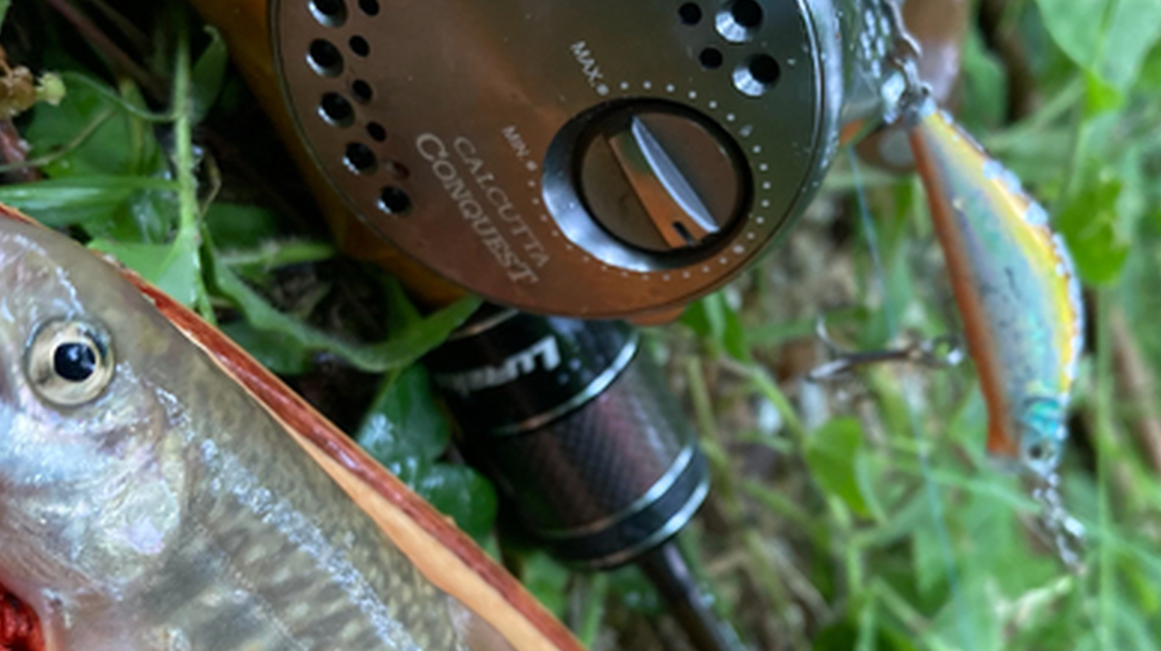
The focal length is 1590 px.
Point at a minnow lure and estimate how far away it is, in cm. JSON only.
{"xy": [1004, 291], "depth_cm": 16.1}
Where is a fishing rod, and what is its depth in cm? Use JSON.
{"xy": [631, 509], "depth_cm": 17.6}
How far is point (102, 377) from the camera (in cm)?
11.8
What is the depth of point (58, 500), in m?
0.118
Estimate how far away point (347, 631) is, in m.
0.138
